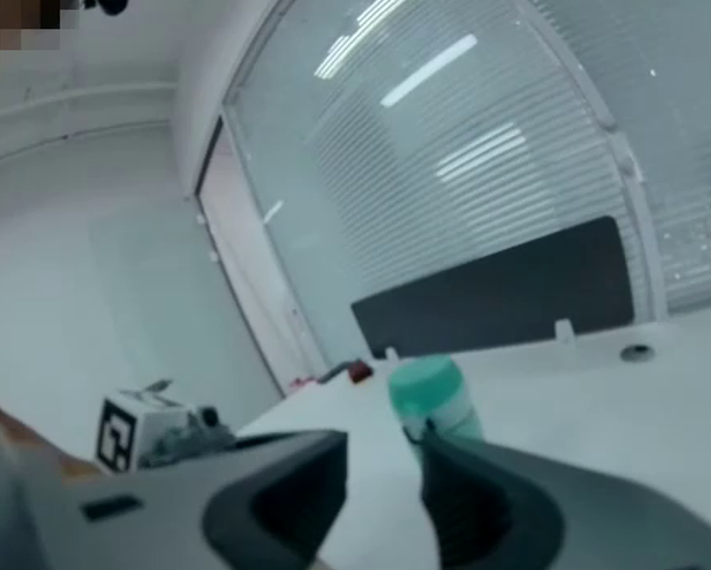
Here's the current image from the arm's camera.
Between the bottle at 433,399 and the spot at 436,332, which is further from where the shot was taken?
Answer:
spot at 436,332
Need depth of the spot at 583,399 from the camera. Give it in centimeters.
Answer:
26.6
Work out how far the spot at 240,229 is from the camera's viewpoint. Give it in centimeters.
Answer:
219.9
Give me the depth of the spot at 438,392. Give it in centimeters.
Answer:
14.2
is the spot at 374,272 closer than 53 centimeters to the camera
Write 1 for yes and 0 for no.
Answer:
0
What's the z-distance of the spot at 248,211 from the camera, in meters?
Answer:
2.188
